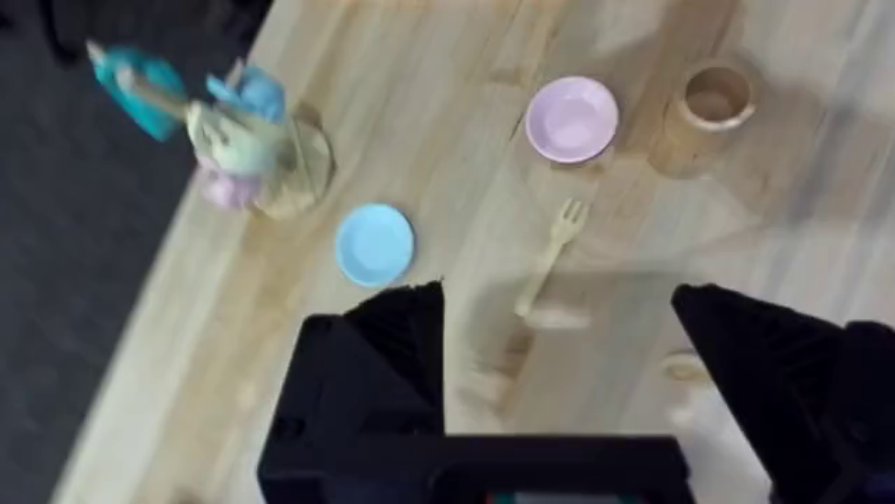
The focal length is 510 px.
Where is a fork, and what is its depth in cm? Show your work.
Location: (567, 228)
Opposite edges: (516, 313), (580, 202)
Size in the image = sqrt((580 - 516)^2 + (313 - 202)^2) = 128 px
Actual size ≈ 11.3 cm
Depth = focal length * actual size / size in the image = 510 * 11.3 / 128 = 45.0 cm
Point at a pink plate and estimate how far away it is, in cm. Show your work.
Location: (574, 107)
Opposite edges: (526, 120), (617, 120)
Size in the image = 617 - 526 = 91 px
Actual size ≈ 7.8 cm
Depth = focal length * actual size / size in the image = 510 * 7.8 / 91 = 43.7 cm
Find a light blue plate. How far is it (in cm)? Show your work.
Location: (374, 237)
Opposite edges: (374, 203), (374, 286)
Size in the image = 286 - 203 = 83 px
Actual size ≈ 8.0 cm
Depth = focal length * actual size / size in the image = 510 * 8.0 / 83 = 49.2 cm
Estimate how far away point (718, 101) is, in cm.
41.1
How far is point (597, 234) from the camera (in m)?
0.443
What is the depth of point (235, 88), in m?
0.411
